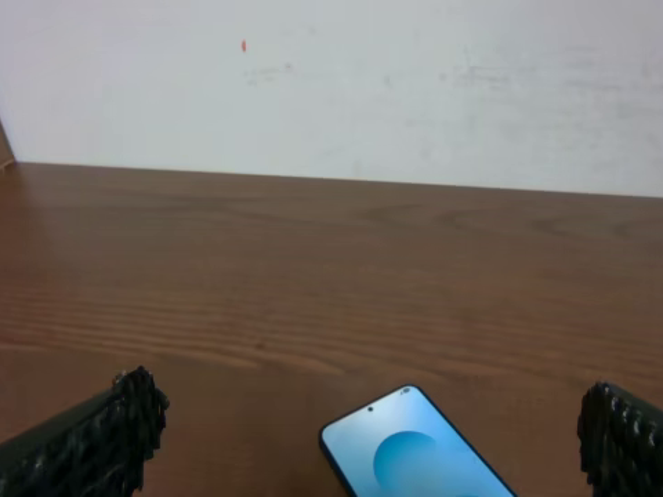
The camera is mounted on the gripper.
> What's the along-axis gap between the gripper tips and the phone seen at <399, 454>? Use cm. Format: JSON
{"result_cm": 10.9}
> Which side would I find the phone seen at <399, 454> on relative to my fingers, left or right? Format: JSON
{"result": "right"}
